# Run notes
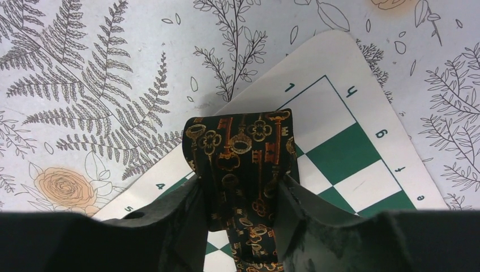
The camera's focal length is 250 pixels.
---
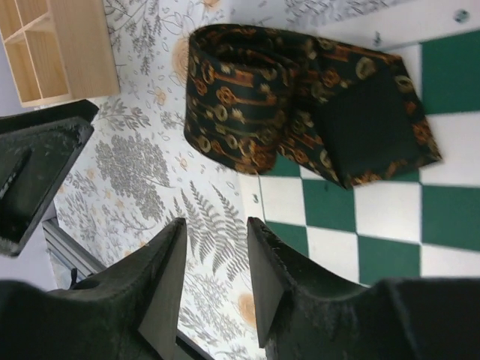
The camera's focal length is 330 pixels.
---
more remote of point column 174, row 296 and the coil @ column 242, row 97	the coil @ column 242, row 97
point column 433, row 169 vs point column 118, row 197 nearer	point column 433, row 169
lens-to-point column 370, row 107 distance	185 millimetres
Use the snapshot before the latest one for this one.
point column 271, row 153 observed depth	110 millimetres
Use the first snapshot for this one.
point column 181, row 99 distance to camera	142 millimetres
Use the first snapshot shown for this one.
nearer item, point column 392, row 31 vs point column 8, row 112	point column 392, row 31
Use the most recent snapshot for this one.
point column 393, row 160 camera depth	186 millimetres
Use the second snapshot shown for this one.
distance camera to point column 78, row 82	307 millimetres
